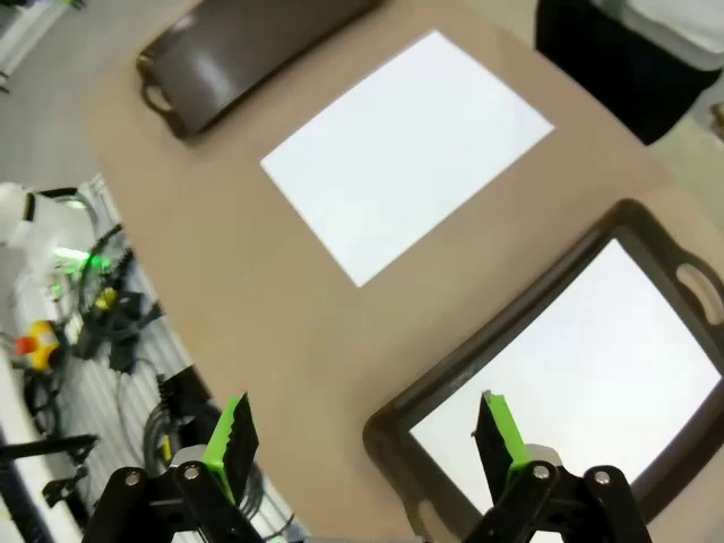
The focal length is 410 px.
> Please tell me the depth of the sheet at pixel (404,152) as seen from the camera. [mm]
It's roughly 452 millimeters from the lens.
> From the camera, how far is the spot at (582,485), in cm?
The spot at (582,485) sits about 8.5 centimeters away.
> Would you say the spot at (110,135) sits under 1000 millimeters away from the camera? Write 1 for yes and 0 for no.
1
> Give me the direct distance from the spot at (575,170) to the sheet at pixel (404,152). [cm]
Roughly 19.9 centimeters.
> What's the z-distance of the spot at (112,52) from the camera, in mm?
About 1881 millimeters.
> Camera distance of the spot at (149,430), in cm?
I'd say 60.4 centimeters.
